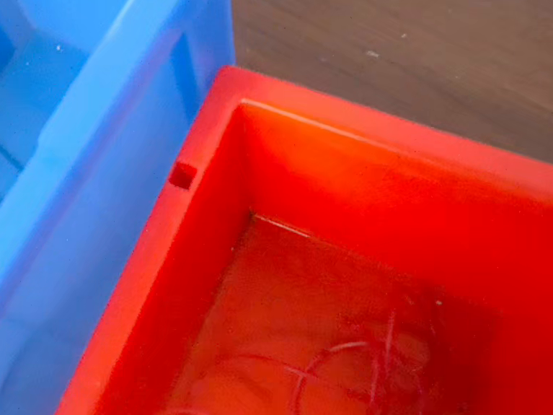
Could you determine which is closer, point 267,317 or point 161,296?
point 161,296

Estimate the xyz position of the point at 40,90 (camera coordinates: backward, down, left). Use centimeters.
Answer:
(-23.3, -5.6, 11.8)

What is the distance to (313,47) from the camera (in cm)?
25.1

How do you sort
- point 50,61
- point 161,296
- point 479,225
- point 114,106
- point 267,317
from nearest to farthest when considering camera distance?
1. point 114,106
2. point 161,296
3. point 479,225
4. point 267,317
5. point 50,61

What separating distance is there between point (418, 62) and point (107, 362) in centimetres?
19.1

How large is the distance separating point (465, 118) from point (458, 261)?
0.079 meters

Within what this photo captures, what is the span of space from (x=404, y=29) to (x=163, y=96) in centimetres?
14.9

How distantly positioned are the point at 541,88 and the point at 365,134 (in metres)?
0.132

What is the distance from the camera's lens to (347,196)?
0.565 ft

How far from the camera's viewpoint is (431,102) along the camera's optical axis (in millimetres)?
241

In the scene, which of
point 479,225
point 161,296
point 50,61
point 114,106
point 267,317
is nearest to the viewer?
point 114,106

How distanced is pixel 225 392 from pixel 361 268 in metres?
0.071

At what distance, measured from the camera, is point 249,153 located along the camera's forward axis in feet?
0.556

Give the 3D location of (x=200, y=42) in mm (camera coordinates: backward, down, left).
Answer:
(-139, -42, 22)

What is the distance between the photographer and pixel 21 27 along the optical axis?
23.3 cm

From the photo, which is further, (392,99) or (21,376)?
(392,99)

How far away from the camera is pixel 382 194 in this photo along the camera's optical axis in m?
0.164

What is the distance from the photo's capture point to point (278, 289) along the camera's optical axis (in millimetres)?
202

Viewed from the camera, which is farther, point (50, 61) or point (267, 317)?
point (50, 61)

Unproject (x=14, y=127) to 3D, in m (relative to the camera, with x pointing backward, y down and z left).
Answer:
(-0.225, -0.039, 0.130)

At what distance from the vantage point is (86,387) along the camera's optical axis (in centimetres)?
11.4

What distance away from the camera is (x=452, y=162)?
0.143 meters

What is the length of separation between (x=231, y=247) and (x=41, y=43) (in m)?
0.144
